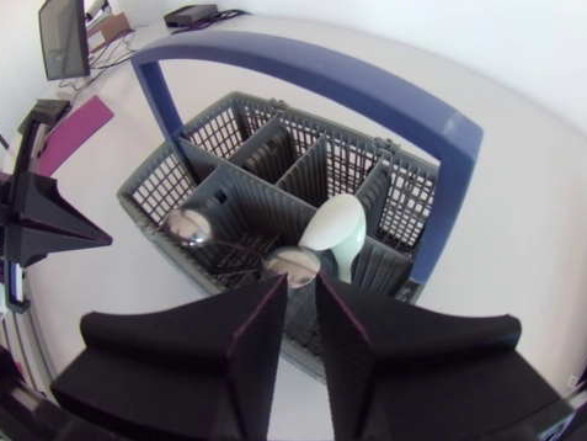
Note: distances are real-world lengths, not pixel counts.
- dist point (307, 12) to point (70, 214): 30.4 inches
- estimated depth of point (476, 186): 11.6 inches
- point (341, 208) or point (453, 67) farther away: Point (453, 67)
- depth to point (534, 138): 12.9 inches
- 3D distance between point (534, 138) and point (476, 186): 8.0 inches
